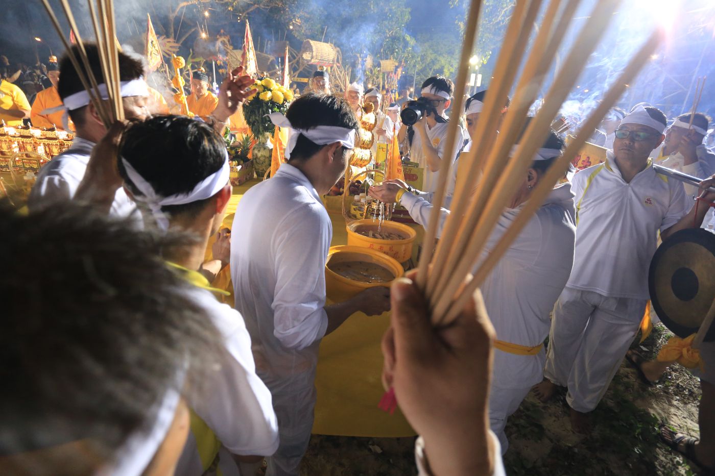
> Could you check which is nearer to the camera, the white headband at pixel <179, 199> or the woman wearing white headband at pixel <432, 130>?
the white headband
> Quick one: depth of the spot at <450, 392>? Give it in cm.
approx. 53.4 centimetres
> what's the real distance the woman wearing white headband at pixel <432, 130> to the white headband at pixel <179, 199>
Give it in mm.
approx. 2401 millimetres
